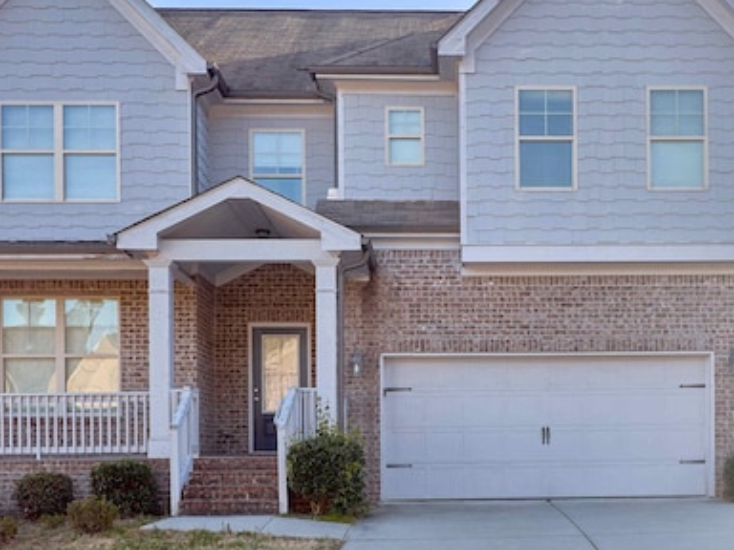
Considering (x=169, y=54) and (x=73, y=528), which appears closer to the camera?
(x=73, y=528)

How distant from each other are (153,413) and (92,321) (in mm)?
2360

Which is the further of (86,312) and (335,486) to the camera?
(86,312)

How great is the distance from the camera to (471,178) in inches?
563

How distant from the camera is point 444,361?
1464 cm

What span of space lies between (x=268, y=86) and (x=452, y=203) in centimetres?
350

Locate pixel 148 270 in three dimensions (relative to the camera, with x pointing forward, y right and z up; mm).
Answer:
(13580, -2854, 63)

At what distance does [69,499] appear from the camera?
1320 centimetres

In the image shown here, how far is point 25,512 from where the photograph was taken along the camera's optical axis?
43.0ft

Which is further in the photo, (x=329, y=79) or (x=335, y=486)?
(x=329, y=79)

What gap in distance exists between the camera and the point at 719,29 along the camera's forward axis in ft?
47.4

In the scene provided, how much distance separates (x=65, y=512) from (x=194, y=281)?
11.4ft

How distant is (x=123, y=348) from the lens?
1493 centimetres

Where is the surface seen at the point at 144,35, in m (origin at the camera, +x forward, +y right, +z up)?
(14.92, -3.21, 3.46)

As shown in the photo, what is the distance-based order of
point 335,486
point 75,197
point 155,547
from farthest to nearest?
point 75,197 → point 335,486 → point 155,547

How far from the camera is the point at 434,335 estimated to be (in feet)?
47.6

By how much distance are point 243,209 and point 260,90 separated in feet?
10.5

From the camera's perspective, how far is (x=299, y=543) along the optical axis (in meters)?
10.7

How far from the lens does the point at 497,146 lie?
14.3 meters

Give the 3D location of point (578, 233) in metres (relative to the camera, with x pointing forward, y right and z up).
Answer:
(14.32, 2.87, 0.56)

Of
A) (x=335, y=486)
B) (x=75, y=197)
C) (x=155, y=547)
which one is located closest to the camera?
(x=155, y=547)

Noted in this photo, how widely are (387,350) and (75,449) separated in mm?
4376

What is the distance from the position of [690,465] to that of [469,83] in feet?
20.1
